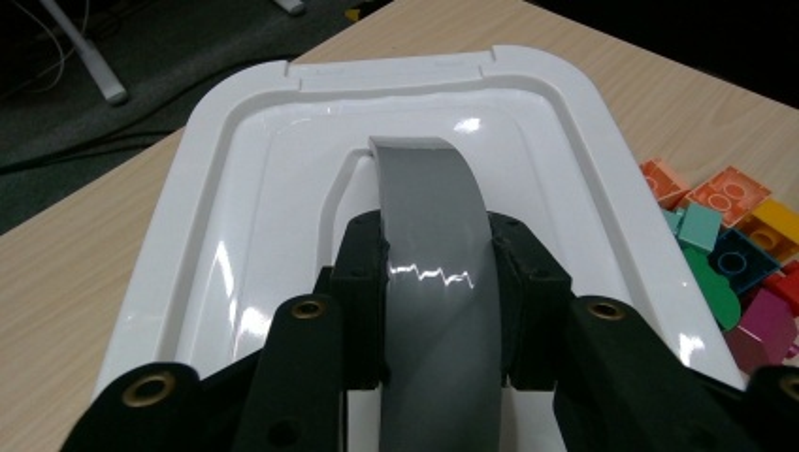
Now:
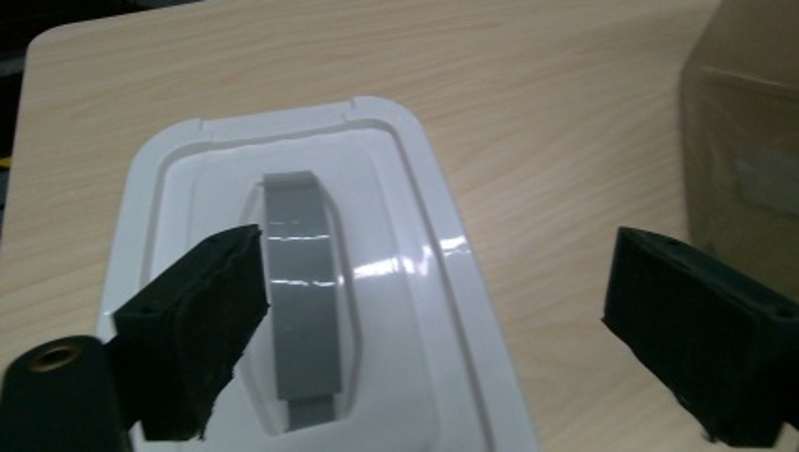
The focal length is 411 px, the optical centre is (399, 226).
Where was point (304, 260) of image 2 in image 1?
moved
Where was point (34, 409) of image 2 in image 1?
on the gripper
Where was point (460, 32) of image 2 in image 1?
[98, 298]
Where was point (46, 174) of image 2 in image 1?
out of view
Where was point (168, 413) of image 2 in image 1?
on the gripper
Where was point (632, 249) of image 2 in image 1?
on the gripper
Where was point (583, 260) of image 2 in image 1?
out of view
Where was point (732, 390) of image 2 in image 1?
on the gripper
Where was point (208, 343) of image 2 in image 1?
on the gripper
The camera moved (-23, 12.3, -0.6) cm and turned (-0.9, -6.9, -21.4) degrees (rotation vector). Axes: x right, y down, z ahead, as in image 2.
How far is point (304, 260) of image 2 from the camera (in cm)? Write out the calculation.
Match in image 1: it moved, so can't triangulate
Estimated depth ≈ 15.3 cm
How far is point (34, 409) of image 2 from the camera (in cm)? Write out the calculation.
Match in image 1: it moves with the camera, so can't triangulate
Estimated depth ≈ 5.1 cm
